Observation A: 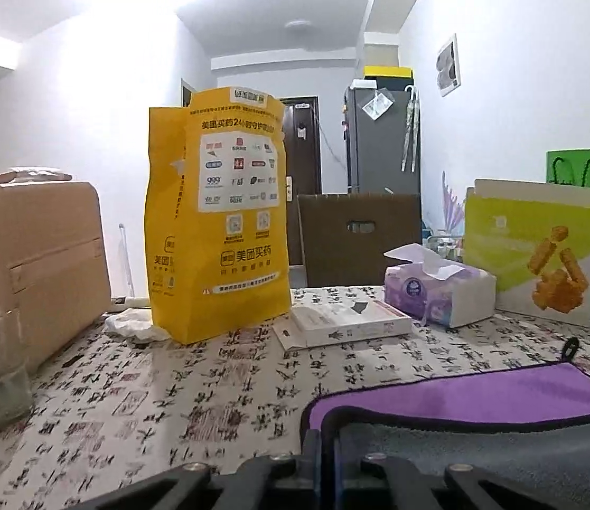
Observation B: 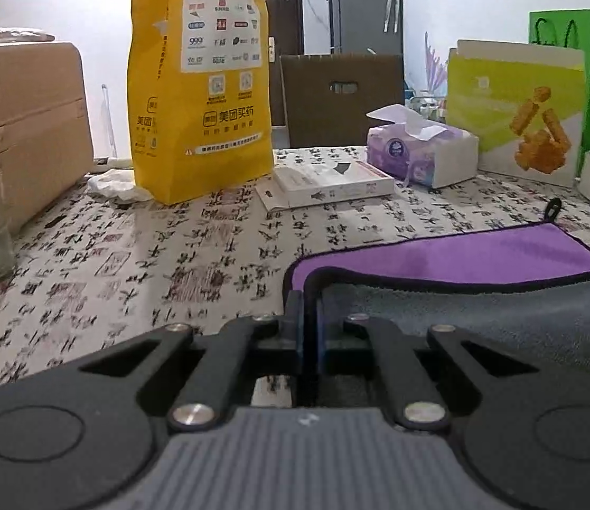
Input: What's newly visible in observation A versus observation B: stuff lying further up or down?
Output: Up
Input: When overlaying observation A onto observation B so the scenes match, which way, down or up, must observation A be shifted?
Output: Up
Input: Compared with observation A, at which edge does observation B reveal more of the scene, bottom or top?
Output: Bottom
